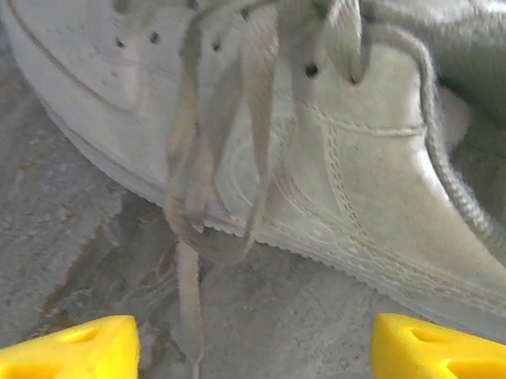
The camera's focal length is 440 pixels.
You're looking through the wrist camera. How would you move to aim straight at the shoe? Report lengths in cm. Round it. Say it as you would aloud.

Right two centimetres; up four centimetres

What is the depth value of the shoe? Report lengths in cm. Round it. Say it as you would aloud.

Ten centimetres

